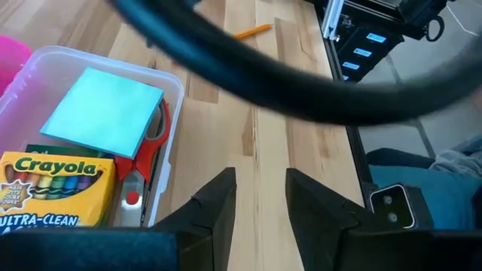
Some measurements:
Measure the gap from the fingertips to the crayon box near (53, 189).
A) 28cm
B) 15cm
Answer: B) 15cm
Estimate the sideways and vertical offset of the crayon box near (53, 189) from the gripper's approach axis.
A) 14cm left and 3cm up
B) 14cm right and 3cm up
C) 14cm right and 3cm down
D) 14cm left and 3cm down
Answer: D) 14cm left and 3cm down
